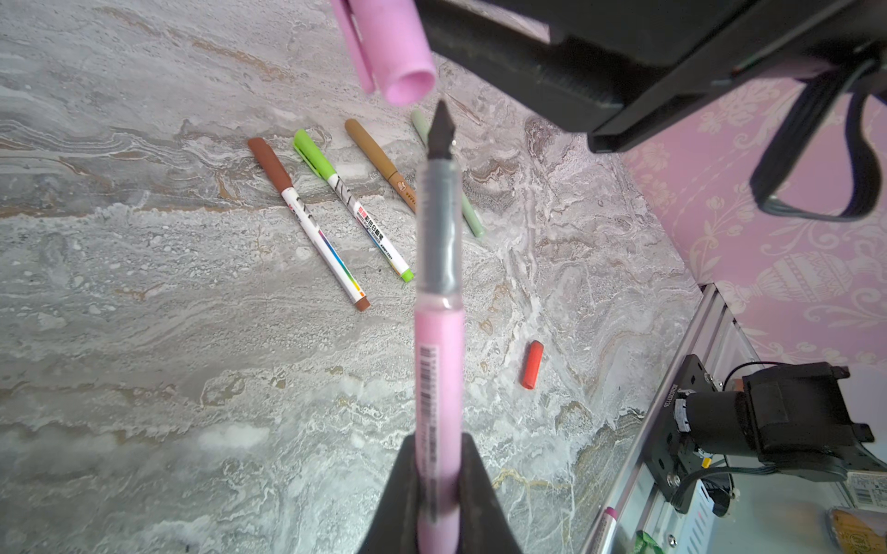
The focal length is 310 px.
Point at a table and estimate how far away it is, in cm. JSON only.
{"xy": [144, 384], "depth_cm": 16.5}
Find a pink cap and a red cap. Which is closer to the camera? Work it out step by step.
Pink cap: at (398, 58), depth ≈ 6.4 cm
Red cap: at (532, 365), depth ≈ 28.8 cm
Depths: 6.4 < 28.8
Answer: pink cap
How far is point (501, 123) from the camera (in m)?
0.41
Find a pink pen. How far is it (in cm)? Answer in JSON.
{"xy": [440, 365], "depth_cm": 6.7}
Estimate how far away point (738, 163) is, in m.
0.50
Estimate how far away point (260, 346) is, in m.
0.20
